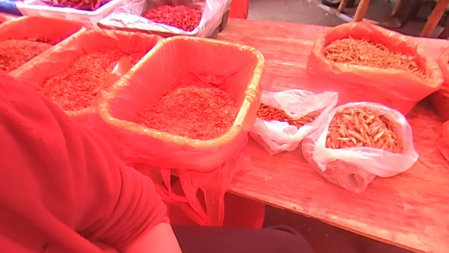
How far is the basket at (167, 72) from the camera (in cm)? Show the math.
Opposite edges: (98, 102), (259, 102)
Actual size ≈ 40.8 cm
Size in pixels = 259 - 98 = 161 px
Focal length ≈ 240 px
Depth = focal length × actual size / size in pixels = 240 × 40.8 / 161 = 60.8 cm
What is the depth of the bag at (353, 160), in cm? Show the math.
Opposite edges: (312, 167), (407, 121)
Actual size ≈ 23.8 cm
Size in pixels = √((407 - 312)² + (167 - 121)²) = 106 px
Depth = focal length × actual size / size in pixels = 240 × 23.8 / 106 = 53.9 cm
